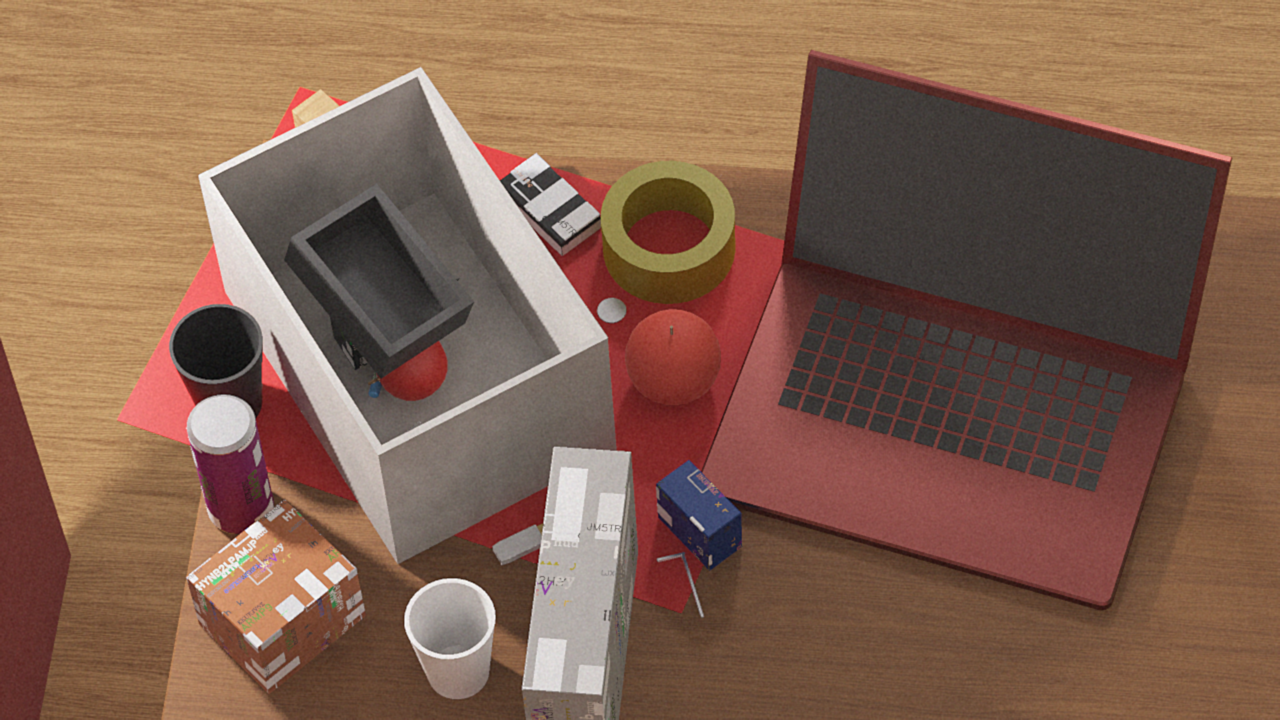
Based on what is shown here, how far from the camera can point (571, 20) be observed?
4.384 metres

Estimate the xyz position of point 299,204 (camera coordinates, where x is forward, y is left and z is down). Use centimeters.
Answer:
(321.7, 27.7, -12.6)

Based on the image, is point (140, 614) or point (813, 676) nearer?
point (813, 676)

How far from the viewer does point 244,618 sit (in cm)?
301.8

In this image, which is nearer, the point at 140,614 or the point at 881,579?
the point at 881,579

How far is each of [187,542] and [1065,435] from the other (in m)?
1.210

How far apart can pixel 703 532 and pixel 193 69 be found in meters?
1.478

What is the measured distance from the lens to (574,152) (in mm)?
4290

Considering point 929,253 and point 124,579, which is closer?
point 929,253

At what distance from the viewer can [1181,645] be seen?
306.5 centimetres

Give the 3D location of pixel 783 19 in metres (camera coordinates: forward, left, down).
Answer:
(4.374, -0.159, -0.376)

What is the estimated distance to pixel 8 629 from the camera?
12.448ft

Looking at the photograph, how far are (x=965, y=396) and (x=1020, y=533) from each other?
0.132 metres

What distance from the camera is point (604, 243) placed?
323.9 cm

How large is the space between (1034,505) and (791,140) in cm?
122.9

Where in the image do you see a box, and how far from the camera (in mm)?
(583, 589), 2931 mm

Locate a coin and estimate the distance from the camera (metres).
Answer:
(611, 310), 3.243 metres

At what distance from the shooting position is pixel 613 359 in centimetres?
322.0

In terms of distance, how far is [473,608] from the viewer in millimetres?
3036
